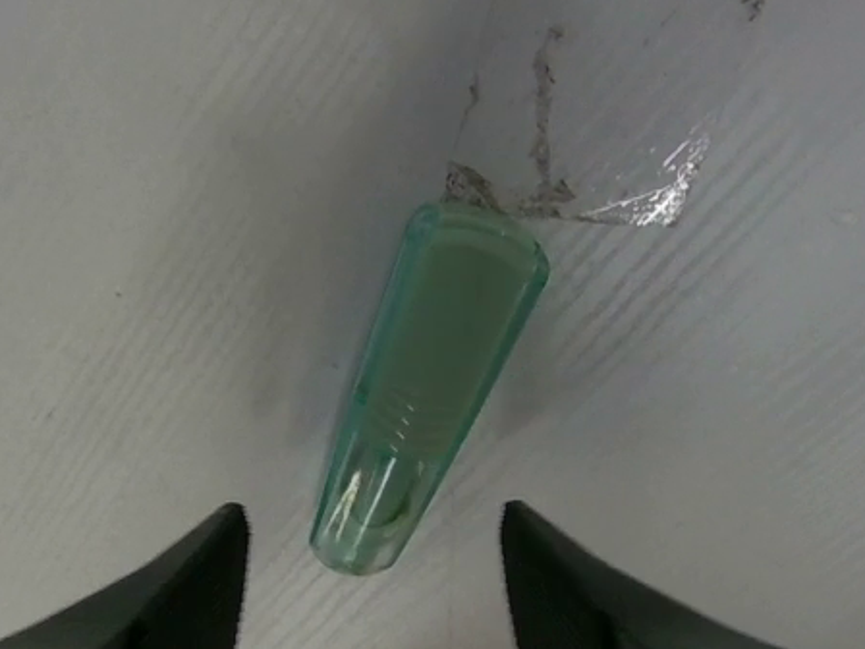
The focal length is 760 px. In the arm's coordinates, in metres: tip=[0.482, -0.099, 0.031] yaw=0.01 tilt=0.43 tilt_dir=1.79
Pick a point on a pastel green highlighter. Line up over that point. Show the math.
Pastel green highlighter: pixel (468, 281)
Spot straight below the gripper: (379, 476)
Gap right in the picture: about 0.015 m
Gap up in the picture: about 0.043 m
Picture right, in the arm's axes = (cos(yaw), sin(yaw)) = (cos(0.01), sin(0.01)) = (1.000, 0.010)
Picture up, in the arm's axes = (-sin(yaw), cos(yaw)) = (-0.010, 1.000)
Move = gap right * picture right + gap up * picture up = 0.015 * (1.000, 0.010) + 0.043 * (-0.010, 1.000) = (0.015, 0.043) m
New position = tip + move = (0.482, -0.099) + (0.015, 0.043) = (0.497, -0.056) m
Distance to move = sqrt(0.015^2 + 0.043^2) = 0.046 m
Lined up before moving (within 0.02 m)? 0.046 >= 0.02, so no
